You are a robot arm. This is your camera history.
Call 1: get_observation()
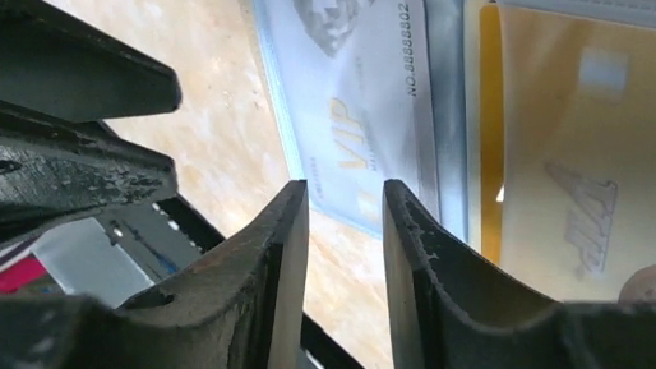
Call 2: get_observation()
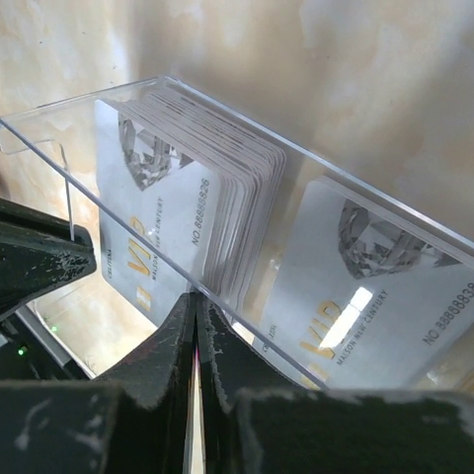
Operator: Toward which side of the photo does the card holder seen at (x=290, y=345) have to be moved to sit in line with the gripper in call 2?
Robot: left
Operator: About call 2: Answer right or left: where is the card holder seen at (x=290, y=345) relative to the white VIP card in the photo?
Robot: left
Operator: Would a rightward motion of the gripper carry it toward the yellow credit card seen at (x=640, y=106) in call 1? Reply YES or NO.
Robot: YES
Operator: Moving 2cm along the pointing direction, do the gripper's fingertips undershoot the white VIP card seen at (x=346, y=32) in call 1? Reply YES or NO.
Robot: YES
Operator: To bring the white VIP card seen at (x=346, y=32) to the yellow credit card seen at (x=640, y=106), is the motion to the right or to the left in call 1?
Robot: right
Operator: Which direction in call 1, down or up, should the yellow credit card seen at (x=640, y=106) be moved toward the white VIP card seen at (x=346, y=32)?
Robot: up
